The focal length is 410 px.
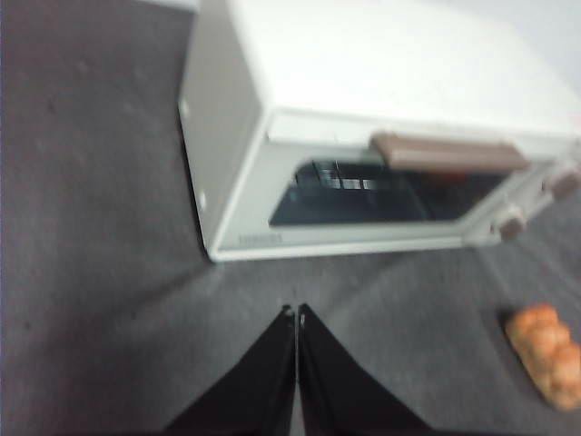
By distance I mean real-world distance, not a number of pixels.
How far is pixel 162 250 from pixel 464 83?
11.67 inches

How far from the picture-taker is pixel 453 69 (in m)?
0.340

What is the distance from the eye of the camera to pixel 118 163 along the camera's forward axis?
0.424 metres

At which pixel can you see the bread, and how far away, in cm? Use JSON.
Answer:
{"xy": [546, 351], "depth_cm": 41.6}

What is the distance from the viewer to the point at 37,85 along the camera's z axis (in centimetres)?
45.0

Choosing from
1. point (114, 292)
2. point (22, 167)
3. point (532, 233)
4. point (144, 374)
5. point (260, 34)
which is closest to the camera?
point (260, 34)

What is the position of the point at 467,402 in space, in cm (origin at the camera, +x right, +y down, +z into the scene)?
(16.3, 17.7, 39.7)

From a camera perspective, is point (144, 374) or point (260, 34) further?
point (144, 374)

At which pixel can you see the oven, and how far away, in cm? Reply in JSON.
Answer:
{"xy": [380, 64], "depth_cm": 30.0}

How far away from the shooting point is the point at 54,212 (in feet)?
1.204

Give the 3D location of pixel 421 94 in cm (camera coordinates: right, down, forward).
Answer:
(8.9, -8.9, 29.5)

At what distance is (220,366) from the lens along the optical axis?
33.6 centimetres

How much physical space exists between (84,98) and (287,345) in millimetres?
467

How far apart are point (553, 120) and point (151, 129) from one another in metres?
0.401

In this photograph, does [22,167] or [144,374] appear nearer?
[144,374]

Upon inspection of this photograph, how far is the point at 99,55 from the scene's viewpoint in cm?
51.5

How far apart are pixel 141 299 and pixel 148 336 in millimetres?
33

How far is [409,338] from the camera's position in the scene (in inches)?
16.48

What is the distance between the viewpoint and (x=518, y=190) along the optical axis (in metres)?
0.416
